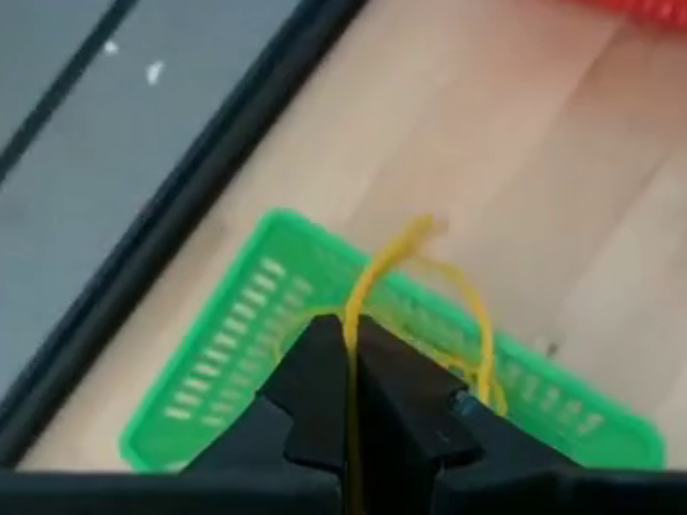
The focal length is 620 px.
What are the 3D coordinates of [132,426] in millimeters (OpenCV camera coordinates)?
(-80, 64, 227)

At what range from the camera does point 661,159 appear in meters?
0.258

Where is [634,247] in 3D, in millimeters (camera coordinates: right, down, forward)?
(113, -4, 252)

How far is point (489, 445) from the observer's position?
65 mm

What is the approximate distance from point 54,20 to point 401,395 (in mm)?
1811

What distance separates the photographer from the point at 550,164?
26.9 centimetres

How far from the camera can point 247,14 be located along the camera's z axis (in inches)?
54.47

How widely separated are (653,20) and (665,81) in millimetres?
27

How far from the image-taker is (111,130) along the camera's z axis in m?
1.412

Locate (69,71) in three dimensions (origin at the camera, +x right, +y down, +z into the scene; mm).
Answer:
(-700, -475, 1507)

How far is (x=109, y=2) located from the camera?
152.8 cm

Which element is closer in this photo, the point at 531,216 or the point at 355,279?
the point at 355,279

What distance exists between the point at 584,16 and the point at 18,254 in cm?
142.3

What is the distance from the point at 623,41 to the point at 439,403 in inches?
9.98

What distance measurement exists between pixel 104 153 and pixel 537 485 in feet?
4.904

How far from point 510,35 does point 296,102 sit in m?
0.105

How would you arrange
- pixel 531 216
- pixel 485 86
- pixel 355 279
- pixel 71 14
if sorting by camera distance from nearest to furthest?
pixel 355 279
pixel 531 216
pixel 485 86
pixel 71 14

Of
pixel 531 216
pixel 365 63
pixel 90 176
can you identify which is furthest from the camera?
pixel 90 176

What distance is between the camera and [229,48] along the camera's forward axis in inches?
54.09

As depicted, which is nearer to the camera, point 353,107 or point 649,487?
point 649,487

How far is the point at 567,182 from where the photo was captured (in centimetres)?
26.6

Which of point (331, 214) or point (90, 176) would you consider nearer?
point (331, 214)

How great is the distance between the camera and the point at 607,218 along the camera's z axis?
258 mm
